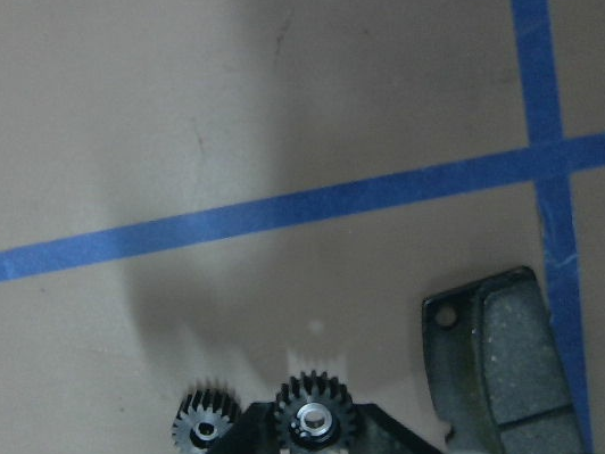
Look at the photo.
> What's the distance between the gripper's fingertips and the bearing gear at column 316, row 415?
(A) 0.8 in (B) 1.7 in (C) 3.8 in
(A) 0.8 in
